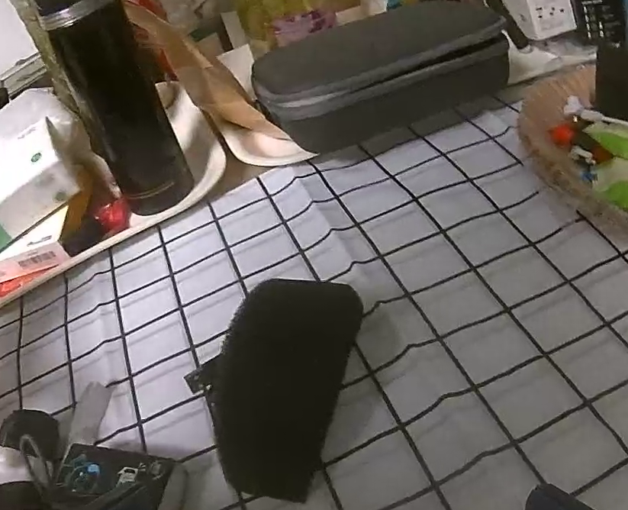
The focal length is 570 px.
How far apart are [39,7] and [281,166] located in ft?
0.806

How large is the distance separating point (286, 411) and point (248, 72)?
48.9 cm

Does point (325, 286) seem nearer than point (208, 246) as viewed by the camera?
Yes

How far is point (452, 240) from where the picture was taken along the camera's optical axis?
1.247 ft

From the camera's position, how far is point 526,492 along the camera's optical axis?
241mm

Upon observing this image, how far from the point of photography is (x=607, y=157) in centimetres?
37.2

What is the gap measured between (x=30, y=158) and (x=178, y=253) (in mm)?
164

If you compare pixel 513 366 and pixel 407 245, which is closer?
pixel 513 366

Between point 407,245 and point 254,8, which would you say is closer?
point 407,245

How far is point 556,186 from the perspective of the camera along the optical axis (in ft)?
1.298

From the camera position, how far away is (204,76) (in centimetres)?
48.5

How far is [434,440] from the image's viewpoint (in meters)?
0.276

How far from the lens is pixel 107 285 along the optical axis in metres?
0.440

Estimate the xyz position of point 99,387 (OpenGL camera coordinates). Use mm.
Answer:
(-142, -83, -351)

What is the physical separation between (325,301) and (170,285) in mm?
164

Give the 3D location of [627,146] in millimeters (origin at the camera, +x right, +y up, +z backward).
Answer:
(219, 85, -359)

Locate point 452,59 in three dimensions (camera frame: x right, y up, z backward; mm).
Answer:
(107, 158, -429)

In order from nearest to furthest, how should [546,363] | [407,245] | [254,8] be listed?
1. [546,363]
2. [407,245]
3. [254,8]

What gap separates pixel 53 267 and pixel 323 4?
0.389m

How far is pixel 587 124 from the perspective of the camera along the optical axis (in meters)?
0.419

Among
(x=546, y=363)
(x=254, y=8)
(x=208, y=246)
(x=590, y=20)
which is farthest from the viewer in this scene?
(x=254, y=8)

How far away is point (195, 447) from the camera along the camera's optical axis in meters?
0.312

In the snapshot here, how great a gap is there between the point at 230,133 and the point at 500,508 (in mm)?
407
